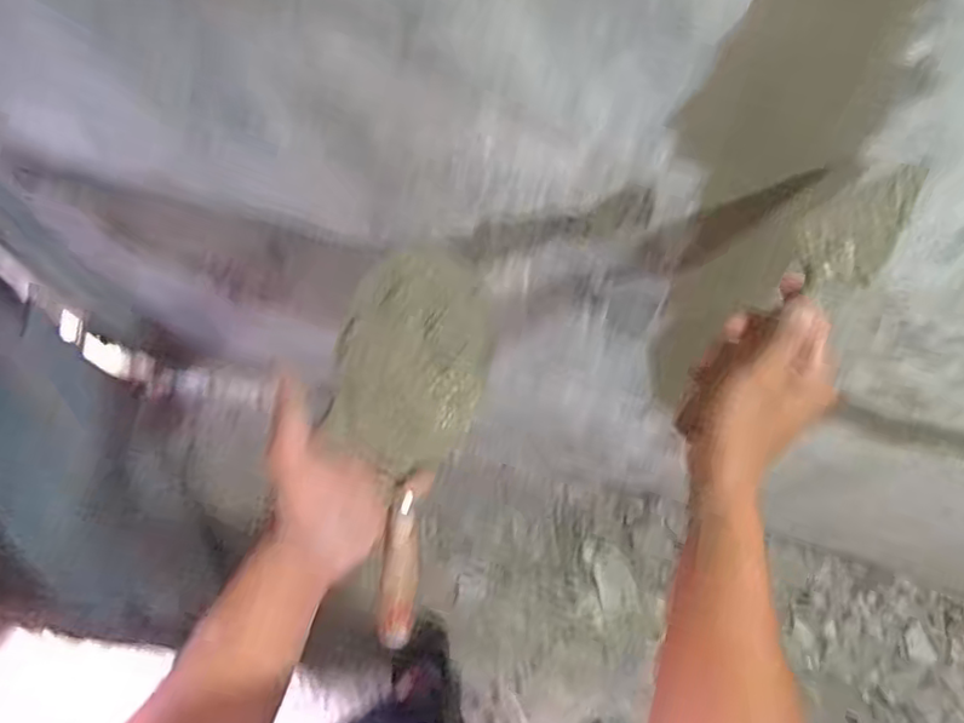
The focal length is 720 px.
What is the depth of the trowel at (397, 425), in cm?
51.3
